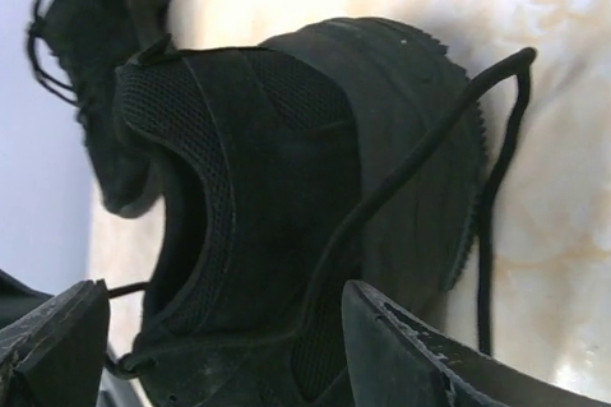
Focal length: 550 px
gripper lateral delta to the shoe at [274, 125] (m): right 0.016
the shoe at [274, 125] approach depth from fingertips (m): 0.046
